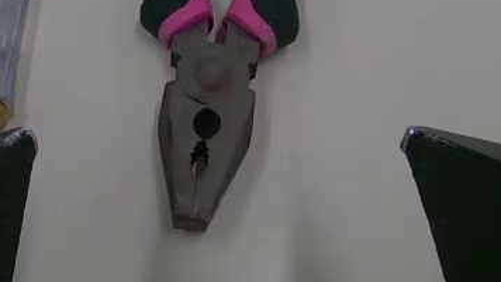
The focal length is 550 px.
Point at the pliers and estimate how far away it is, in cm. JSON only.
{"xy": [204, 126], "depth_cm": 15.2}
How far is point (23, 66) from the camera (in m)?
0.17
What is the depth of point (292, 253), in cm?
14.5
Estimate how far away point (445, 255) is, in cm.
8.8
